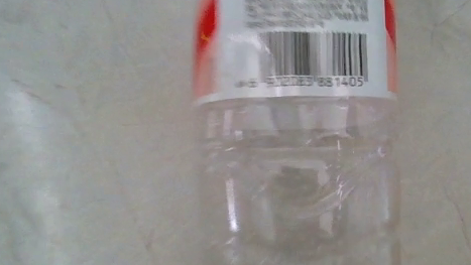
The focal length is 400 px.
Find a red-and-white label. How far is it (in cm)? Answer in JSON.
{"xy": [297, 21], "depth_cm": 10.1}
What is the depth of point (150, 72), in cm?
16.4
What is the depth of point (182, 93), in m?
0.163
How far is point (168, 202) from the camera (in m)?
0.162
